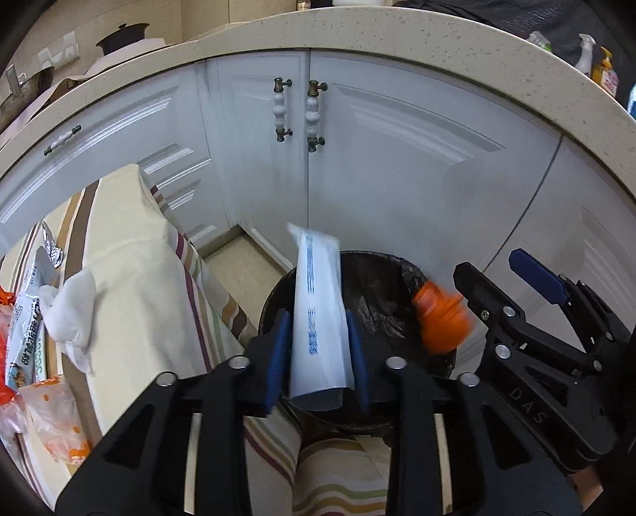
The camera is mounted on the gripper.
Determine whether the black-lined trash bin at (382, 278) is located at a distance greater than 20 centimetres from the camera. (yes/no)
yes
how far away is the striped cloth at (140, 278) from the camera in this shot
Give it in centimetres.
about 14.3 centimetres
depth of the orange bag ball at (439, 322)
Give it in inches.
about 7.1 inches
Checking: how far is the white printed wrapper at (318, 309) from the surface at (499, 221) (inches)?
about 9.8 inches
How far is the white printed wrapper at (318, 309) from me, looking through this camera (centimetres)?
about 10.9 centimetres
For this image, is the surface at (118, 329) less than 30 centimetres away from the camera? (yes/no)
yes
